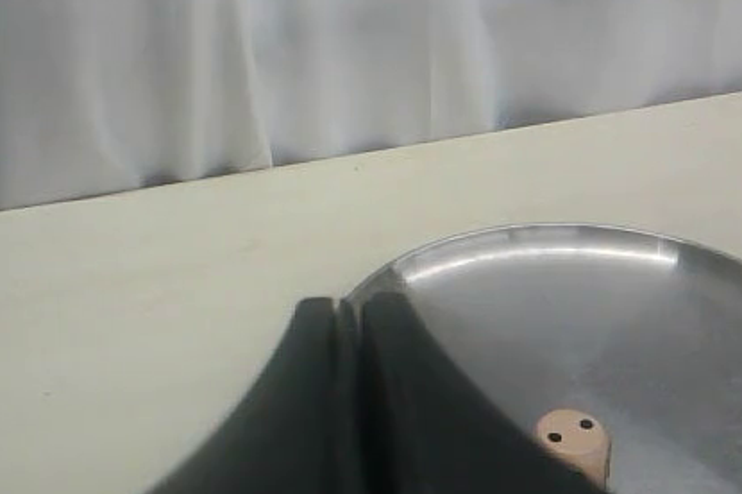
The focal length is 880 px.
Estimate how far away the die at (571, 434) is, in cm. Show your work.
True size ~ 3.2 cm
Opposite edges: (544, 415), (608, 460)
Size in the image = sqrt((608 - 544)**2 + (460 - 415)**2) = 78 px
Distance from the camera = focal length * true size / size in the image = 880 * 3.2 / 78 = 36.1 cm
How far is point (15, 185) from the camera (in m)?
0.672
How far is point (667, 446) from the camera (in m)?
0.383
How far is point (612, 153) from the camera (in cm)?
67.5
